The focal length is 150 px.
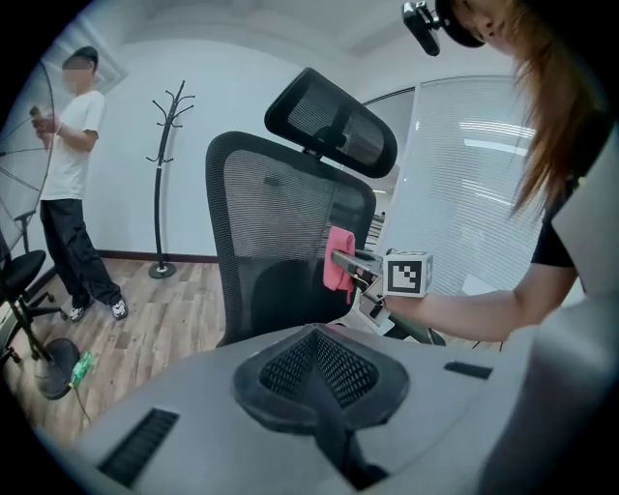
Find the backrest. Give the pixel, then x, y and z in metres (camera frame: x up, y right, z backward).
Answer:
(276, 223), at (0.060, -0.083, -0.334)

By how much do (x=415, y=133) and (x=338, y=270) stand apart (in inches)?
56.36

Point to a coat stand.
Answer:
(158,204)

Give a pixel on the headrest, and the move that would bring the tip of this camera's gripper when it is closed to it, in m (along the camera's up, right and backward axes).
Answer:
(334, 121), offset (0.355, 0.046, -0.166)

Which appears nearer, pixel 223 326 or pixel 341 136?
pixel 341 136

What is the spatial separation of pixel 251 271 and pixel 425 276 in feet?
1.094

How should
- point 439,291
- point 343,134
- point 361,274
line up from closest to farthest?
1. point 361,274
2. point 343,134
3. point 439,291

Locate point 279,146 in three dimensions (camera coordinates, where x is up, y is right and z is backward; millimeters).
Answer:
(247, -77, -303)

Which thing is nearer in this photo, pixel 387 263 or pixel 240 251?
pixel 387 263

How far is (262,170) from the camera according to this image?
29.2 cm

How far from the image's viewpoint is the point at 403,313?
0.230 metres

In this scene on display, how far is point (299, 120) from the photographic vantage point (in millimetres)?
238

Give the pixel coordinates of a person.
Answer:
(67, 185)

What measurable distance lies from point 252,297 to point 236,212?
20.0 cm

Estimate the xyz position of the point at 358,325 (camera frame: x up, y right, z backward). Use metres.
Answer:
(-0.712, 0.438, -1.231)

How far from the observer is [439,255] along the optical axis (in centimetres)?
80.8

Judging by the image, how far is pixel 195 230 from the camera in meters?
1.302

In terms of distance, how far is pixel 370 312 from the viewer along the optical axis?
27.3cm

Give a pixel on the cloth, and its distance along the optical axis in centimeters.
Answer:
(335, 276), 33.0 centimeters

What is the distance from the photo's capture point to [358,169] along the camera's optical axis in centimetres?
37.5

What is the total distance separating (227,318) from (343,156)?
50.3cm

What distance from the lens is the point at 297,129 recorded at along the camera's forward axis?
25.2 cm
